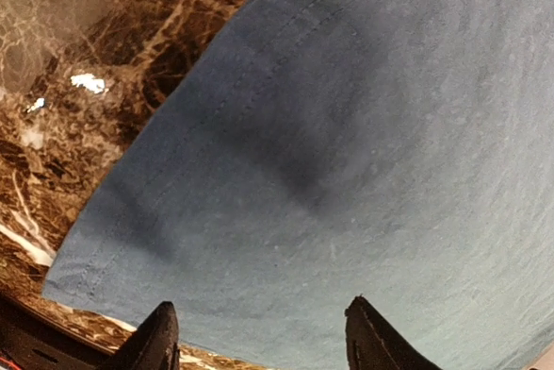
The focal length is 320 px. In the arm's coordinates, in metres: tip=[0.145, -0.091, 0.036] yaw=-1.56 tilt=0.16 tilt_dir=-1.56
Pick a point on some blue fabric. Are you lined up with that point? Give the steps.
Blue fabric: pixel (361, 139)
Where the gripper would land: (250, 257)
Error right in the image: about 0.037 m
Error up in the image: about 0.046 m
Image right, in the arm's axes = (cos(yaw), sin(yaw)) = (cos(-1.56), sin(-1.56)) = (0.011, -1.000)
Image up, in the arm's axes = (-sin(yaw), cos(yaw)) = (1.000, 0.011)
Move = error right * image right + error up * image up = 0.037 * (0.011, -1.000) + 0.046 * (1.000, 0.011) = (0.046, -0.036) m
New position = tip + move = (0.145, -0.091) + (0.046, -0.036) = (0.191, -0.127) m
Length of the move = sqrt(0.046^2 + (-0.036)^2) = 0.058 m
Lined up (within 0.02 m)? 0.058 >= 0.02, so no
